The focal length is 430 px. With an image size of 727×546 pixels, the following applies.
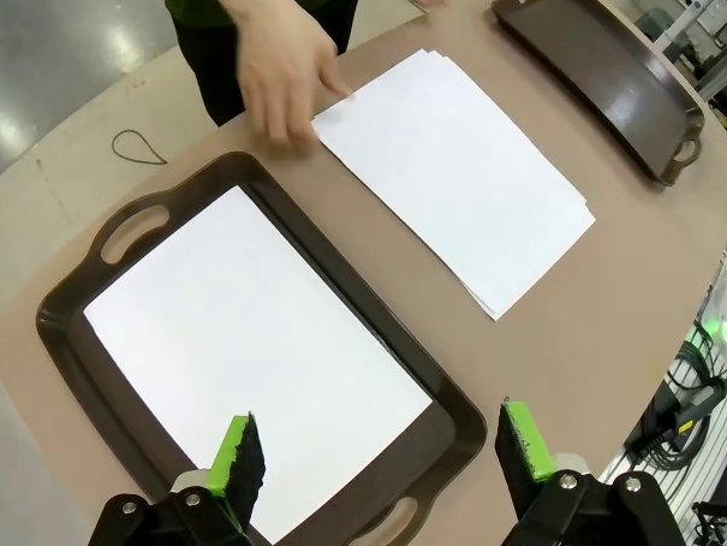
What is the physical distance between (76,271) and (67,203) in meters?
1.17

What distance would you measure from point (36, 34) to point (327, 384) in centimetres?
231.6

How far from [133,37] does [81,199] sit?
2.743 ft

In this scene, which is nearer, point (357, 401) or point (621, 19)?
point (357, 401)

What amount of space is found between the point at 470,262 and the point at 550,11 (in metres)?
0.52

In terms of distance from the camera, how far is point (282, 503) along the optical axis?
1.182ft

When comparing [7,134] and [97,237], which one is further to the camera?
[7,134]

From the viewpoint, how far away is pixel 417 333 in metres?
0.43

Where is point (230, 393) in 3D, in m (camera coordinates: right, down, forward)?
(-0.125, 0.112, 0.381)

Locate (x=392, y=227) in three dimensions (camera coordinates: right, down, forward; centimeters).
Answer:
(3.0, -4.8, 45.5)

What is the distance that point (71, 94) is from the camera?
1.41 metres

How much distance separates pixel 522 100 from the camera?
53.9cm

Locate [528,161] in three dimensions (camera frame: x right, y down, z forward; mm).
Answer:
(207, -142, 510)

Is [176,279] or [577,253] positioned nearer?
[176,279]

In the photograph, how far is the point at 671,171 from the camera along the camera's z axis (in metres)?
0.54

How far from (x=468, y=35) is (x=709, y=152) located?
1.684 ft

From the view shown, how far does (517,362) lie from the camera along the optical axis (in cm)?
43.8

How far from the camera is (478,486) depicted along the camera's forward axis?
39.5cm

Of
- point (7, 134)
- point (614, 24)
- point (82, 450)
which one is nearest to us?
point (82, 450)

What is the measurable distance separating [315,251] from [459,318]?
16.3 cm

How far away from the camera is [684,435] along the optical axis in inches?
22.65

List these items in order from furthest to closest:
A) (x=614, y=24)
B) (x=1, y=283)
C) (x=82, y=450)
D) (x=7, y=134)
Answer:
(x=7, y=134), (x=1, y=283), (x=614, y=24), (x=82, y=450)

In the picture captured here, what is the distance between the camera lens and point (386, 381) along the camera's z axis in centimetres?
40.5
